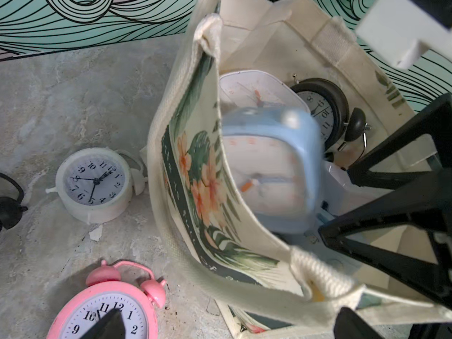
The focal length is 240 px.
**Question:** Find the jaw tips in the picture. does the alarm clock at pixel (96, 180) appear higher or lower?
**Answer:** Higher.

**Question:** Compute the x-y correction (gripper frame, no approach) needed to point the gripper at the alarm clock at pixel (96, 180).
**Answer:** 6.8 inches left, 2.3 inches down.

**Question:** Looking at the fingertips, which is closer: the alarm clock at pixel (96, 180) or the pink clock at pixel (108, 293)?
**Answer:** The pink clock.

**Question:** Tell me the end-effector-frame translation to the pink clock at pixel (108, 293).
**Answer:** 5.4 inches left, 5.7 inches down, 5.0 inches forward.

